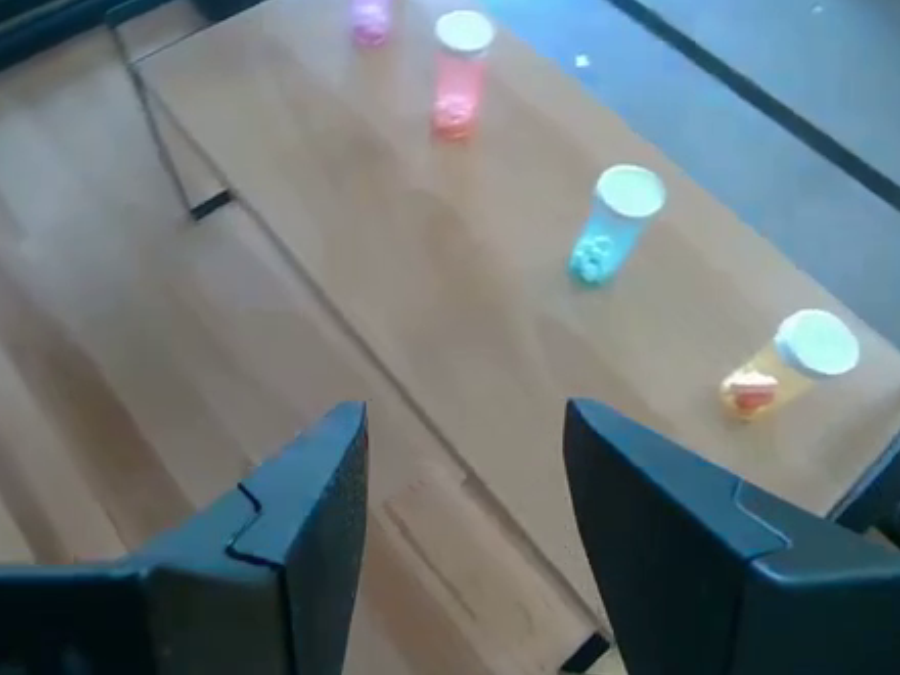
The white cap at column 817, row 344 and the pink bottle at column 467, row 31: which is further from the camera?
The pink bottle, by depth.
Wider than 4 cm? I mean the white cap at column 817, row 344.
Nope.
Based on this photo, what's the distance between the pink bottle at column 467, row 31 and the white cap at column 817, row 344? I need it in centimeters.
Looks like 20.1 cm.
